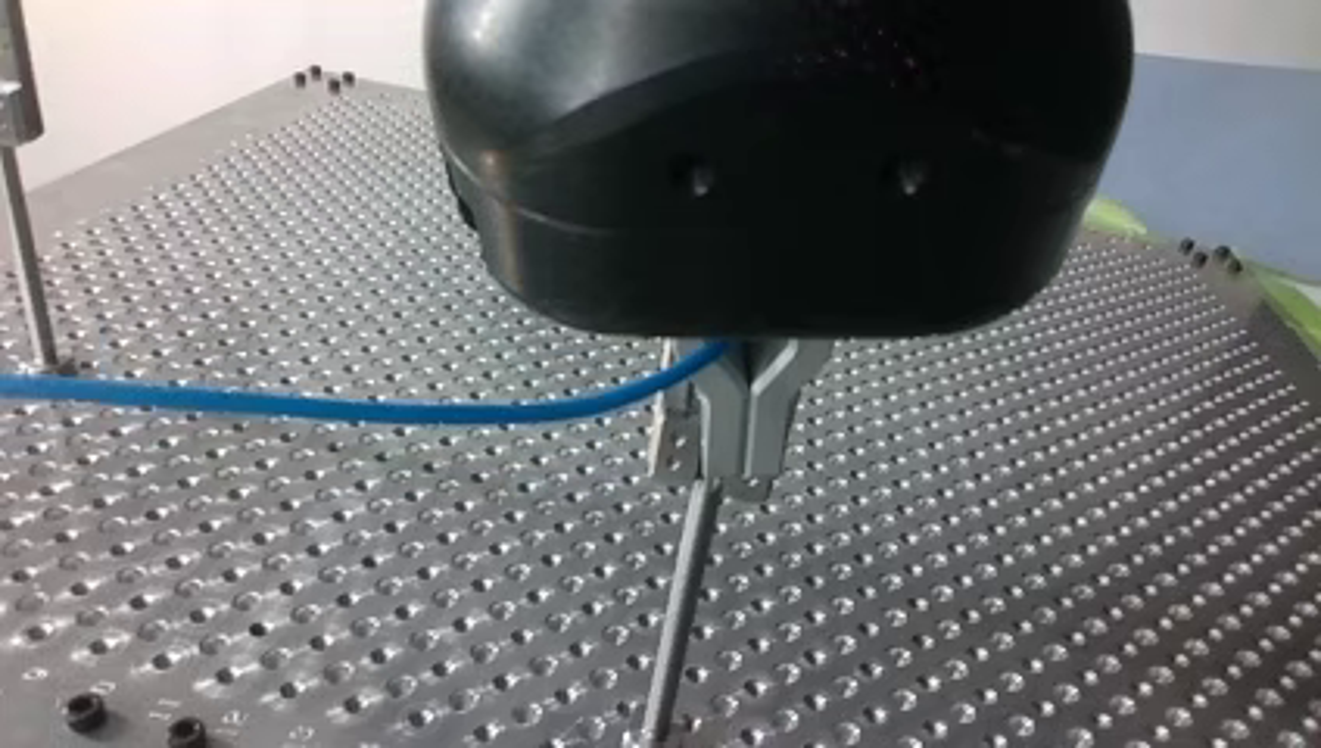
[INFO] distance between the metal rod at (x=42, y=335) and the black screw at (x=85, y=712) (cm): 19.5
